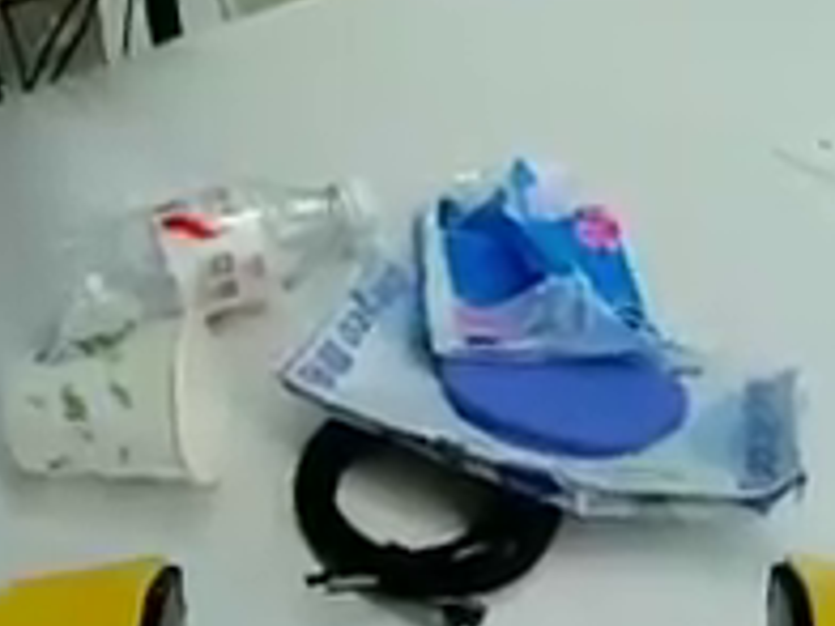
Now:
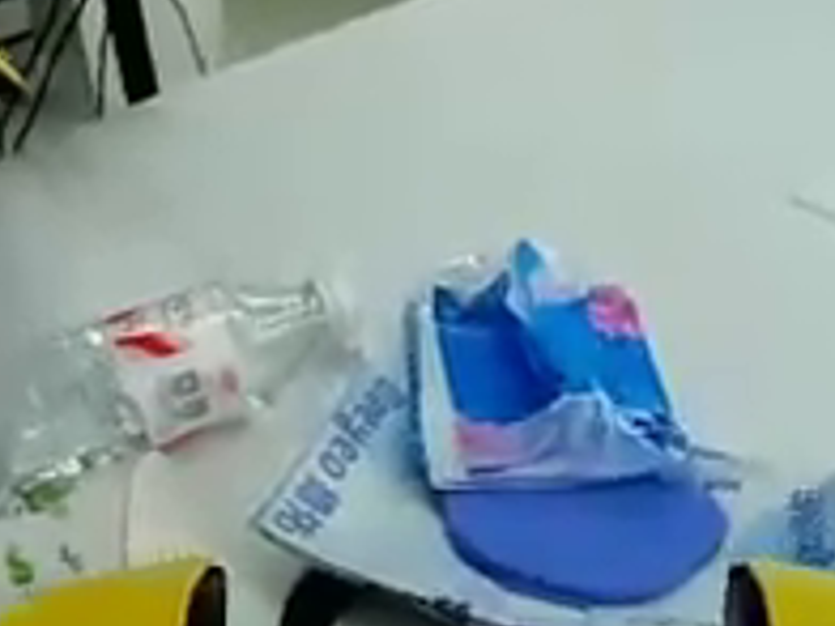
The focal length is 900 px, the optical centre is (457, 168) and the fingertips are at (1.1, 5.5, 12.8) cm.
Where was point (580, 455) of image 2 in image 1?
[563, 332]
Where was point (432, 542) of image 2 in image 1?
[433, 398]
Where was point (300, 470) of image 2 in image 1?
[320, 336]
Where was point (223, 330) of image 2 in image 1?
[256, 223]
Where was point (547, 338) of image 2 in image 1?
[540, 242]
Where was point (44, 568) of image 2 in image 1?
[94, 410]
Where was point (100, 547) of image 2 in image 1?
[149, 388]
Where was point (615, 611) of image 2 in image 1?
[590, 461]
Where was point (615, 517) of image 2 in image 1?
[593, 387]
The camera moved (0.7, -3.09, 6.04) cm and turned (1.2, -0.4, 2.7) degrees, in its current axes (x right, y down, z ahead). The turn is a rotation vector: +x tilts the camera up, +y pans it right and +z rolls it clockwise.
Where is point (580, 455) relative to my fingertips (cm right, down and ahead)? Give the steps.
Same point in image 1: (563, 332)
Lens distortion: too large to triangulate
Estimated depth ≈ 31.8 cm
Right of the camera ≈ 4.5 cm
Down from the camera ≈ 10.6 cm
Offset = (right, down, depth) − fingertips = (4.5, 10.6, 31.8) − (1.1, 5.5, 12.8) = (3.4, 5.1, 19.0) cm
Is that point where the fingertips would close? no
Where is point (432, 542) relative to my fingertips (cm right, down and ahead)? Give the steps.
Same point in image 1: (433, 398)
Lens distortion: too large to triangulate
Estimated depth ≈ 30.6 cm
Right of the camera ≈ -0.9 cm
Down from the camera ≈ 13.6 cm
Offset = (right, down, depth) − fingertips = (-0.9, 13.6, 30.6) − (1.1, 5.5, 12.8) = (-2.0, 8.1, 17.8) cm
Is that point where the fingertips would close? no
